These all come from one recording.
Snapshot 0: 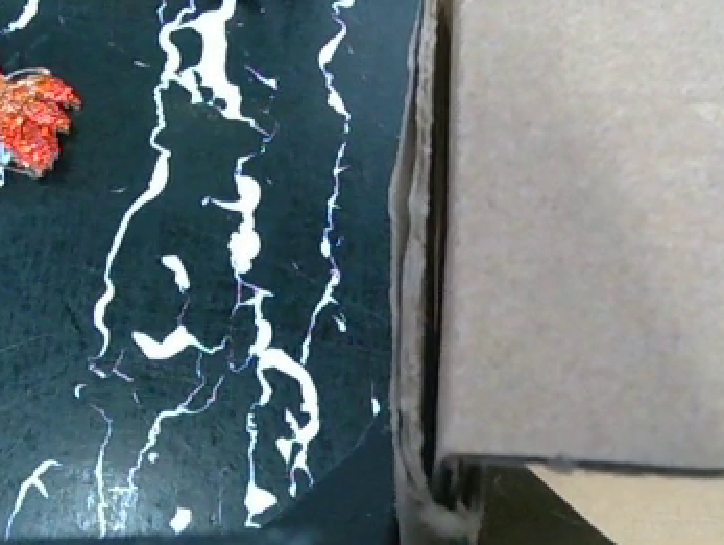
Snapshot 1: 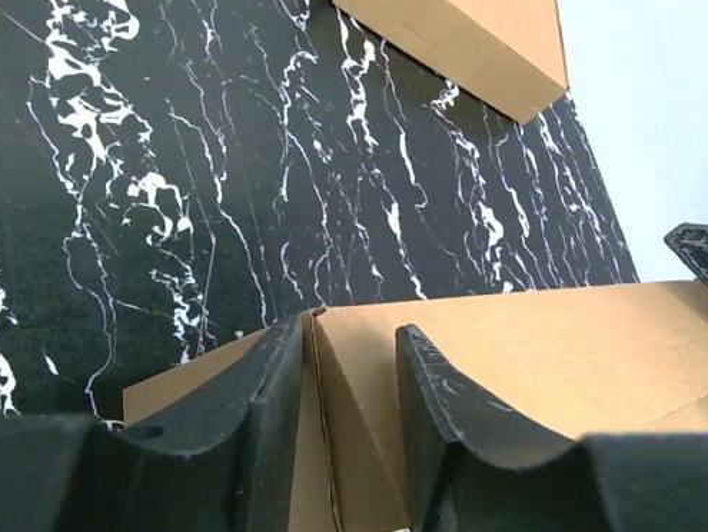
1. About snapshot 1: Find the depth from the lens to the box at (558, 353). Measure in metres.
The estimated depth of the box at (558, 353) from the camera is 0.189 metres.
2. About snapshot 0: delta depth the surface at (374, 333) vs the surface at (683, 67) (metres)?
From the camera, the surface at (374, 333) is more distant than the surface at (683, 67) by 0.141 metres.
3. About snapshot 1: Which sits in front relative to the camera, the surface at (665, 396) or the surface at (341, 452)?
Of the surface at (665, 396) and the surface at (341, 452), nearest the camera position is the surface at (341, 452).
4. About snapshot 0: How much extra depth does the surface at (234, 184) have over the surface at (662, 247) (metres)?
Measured from the camera, the surface at (234, 184) sits behind the surface at (662, 247) by 0.163 metres.
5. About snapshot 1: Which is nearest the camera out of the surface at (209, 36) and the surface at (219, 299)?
Between the surface at (219, 299) and the surface at (209, 36), the nearer to the camera turns out to be the surface at (219, 299).
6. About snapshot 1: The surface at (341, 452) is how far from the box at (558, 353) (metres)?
The box at (558, 353) and the surface at (341, 452) are 0.089 metres apart.
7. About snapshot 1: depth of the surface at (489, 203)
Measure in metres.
Seen from the camera, the surface at (489, 203) lies at a depth of 0.532 metres.
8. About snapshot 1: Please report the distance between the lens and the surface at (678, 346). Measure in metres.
Relative to the camera, the surface at (678, 346) sits at a depth of 0.231 metres.
